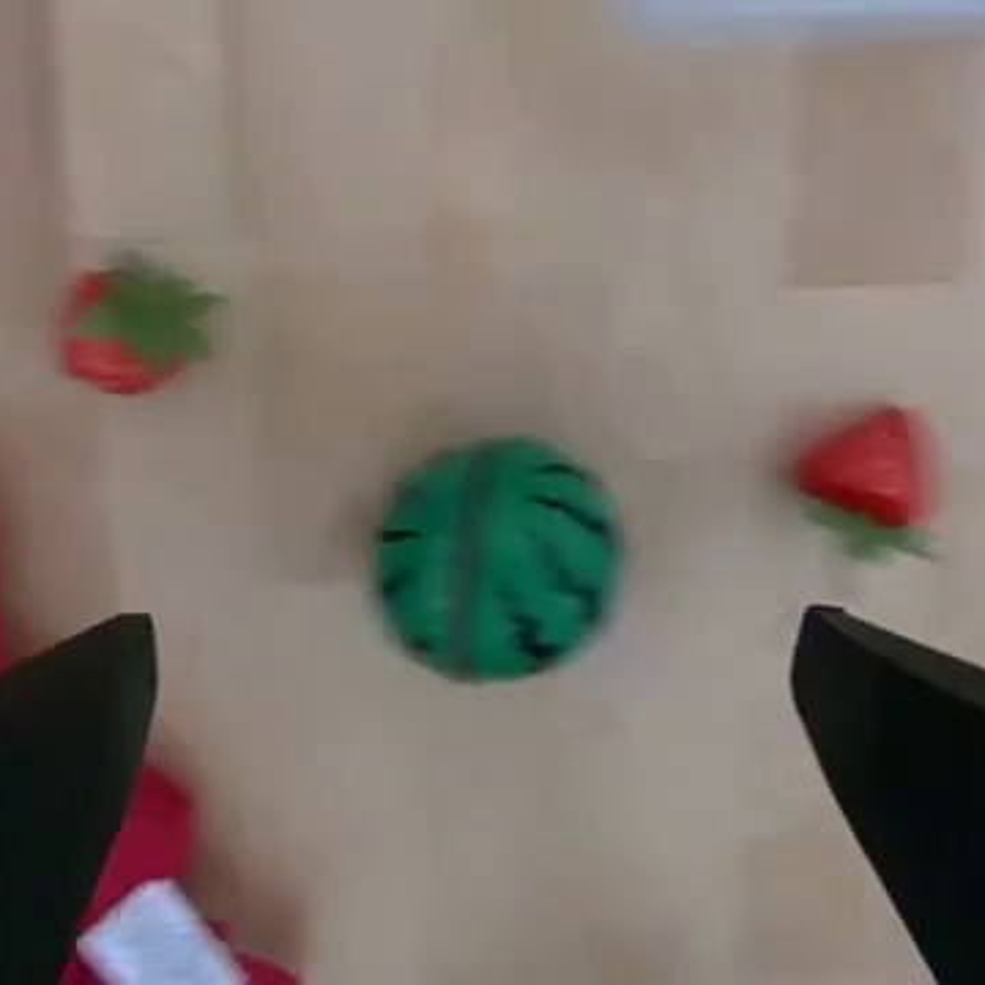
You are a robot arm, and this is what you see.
Which side of the strawberry @ 868,469 needs a block so the green striped ball @ 496,556 can't slide sideways into it, right or left, from the camera's view?

left

Moving from the strawberry @ 868,469 to the green striped ball @ 496,556, does the horizontal pixel coordinate increase?

no

